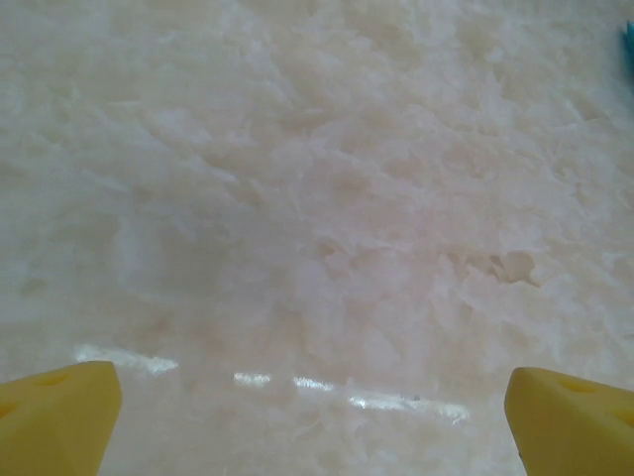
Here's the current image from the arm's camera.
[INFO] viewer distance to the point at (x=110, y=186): 24.1 centimeters
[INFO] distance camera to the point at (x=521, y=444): 8.9 centimeters
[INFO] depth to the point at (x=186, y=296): 23.3 centimeters
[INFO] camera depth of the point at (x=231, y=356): 22.8 centimeters
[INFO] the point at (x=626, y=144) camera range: 36.9 centimeters
